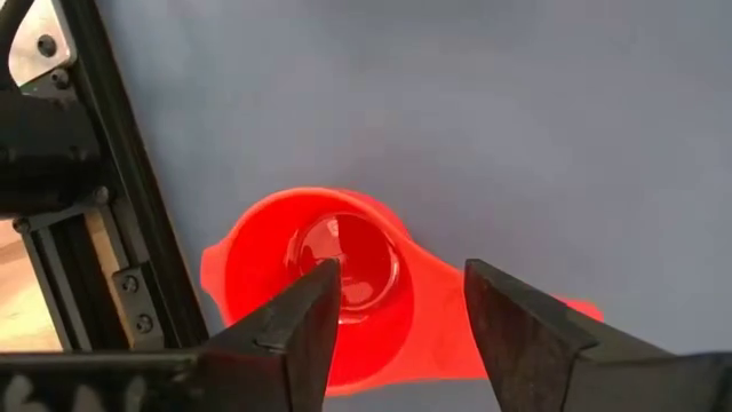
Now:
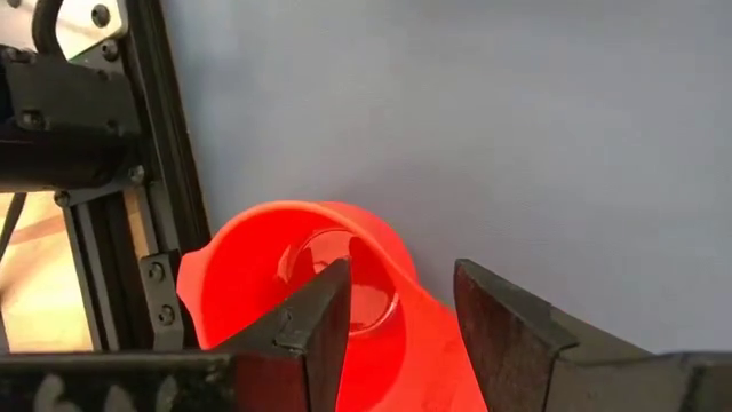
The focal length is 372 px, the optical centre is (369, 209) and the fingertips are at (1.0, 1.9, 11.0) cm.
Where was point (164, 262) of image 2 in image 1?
[137, 275]
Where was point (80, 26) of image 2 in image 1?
[24, 54]
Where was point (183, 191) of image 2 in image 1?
[147, 206]
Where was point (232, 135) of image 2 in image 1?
[190, 148]
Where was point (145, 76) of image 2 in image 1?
[99, 100]
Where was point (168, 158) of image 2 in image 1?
[129, 176]
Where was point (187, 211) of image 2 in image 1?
[152, 224]
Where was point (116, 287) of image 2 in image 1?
[85, 303]
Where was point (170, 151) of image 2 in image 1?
[131, 169]
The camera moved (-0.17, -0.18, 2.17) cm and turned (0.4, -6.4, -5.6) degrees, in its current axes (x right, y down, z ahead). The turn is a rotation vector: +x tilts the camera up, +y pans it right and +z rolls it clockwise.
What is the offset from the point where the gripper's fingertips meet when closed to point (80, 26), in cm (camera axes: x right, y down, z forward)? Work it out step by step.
In image 1: (24, 54)
Lens distortion: small
Corrected for the turn = (24, 54) rotated by (-0.4, 6.4, 5.6) degrees = (110, 42)
Disparity in x = 110 − 80 = 30 px
Pixels from centre = 110 − 369 = -259 px
Depth = (focal length × move right − pixels from centre × move ahead) ÷ disparity = (372 × (-0.17) − (-259) × 2.17) ÷ 30 = (-63.24 − (-562.03)) ÷ 30 = 498.79 ÷ 30 = 16.6 cm
Right of the camera ≈ -13.1 cm
Down from the camera ≈ -8.3 cm
Offset = (right, down, depth) − fingertips = (-13.1, -8.3, 16.6) − (1.0, 1.9, 11.0) = (-14.1, -10.2, 5.6) cm
Is that point where the fingertips would close? no
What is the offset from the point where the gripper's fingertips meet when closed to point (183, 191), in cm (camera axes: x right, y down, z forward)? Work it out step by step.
In image 1: (147, 206)
Lens distortion: small
Corrected for the turn = (147, 206) rotated by (-0.4, 6.4, 5.6) degrees = (201, 190)
Disparity in x = 201 − 183 = 18 px
Pixels from centre = 201 − 369 = -168 px
Depth = (focal length × move right − pixels from centre × move ahead) ÷ disparity = (372 × (-0.17) − (-168) × 2.17) ÷ 18 = (-63.24 − (-364.56)) ÷ 18 = 301.32 ÷ 18 = 16.7 cm
Right of the camera = (x − centre x) × depth ÷ focal length = (183 − 369) × 16.7 ÷ 372 = -8.3 cm
Down from the camera = (y − centre y) × depth ÷ focal length = (191 − 209) × 16.7 ÷ 372 = -0.8 cm
Offset = (right, down, depth) − fingertips = (-8.3, -0.8, 16.7) − (1.0, 1.9, 11.0) = (-9.3, -2.7, 5.7) cm
Is that point where the fingertips would close? no
